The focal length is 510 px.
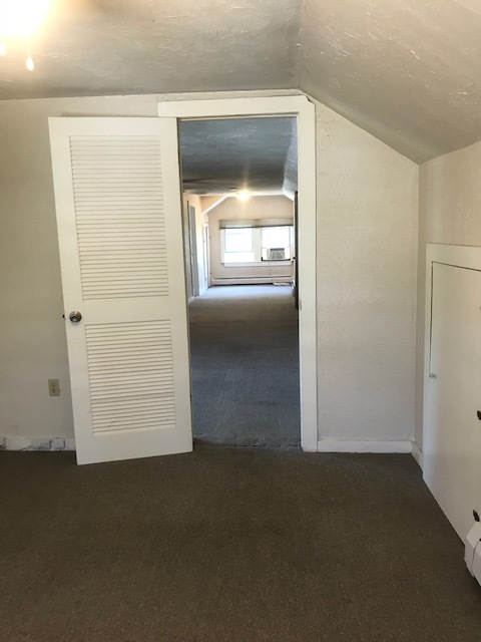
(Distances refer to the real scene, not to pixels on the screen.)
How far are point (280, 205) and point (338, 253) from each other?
33.3 ft

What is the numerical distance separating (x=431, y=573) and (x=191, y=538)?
98 cm

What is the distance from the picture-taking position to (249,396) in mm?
4035

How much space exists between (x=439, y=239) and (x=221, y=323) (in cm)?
509

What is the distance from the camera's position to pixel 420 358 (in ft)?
9.22

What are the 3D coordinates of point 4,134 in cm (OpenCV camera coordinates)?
(-134, -106, 289)

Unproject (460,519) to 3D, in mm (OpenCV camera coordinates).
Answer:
(914, 822, 2111)

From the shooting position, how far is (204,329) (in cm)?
688

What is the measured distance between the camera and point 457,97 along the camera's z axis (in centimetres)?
157

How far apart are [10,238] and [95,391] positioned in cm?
103

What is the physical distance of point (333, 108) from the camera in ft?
8.89

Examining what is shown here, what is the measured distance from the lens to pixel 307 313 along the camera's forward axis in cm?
292

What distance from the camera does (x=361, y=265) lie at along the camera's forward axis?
9.41 ft

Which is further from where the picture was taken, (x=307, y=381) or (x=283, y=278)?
(x=283, y=278)

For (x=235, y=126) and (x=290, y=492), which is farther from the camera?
(x=235, y=126)

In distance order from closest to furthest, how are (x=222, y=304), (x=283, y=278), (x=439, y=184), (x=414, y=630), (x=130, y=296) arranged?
(x=414, y=630), (x=439, y=184), (x=130, y=296), (x=222, y=304), (x=283, y=278)

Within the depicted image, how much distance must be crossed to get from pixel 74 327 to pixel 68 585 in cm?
136

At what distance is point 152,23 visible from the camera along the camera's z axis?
1.75m

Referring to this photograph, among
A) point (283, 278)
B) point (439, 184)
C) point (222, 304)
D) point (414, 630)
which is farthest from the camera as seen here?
point (283, 278)

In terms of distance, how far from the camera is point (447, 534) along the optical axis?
217cm

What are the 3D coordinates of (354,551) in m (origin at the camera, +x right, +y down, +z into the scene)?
(0.47, 0.95, 2.09)

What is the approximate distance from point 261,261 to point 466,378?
1132 centimetres

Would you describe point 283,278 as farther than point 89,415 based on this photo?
Yes
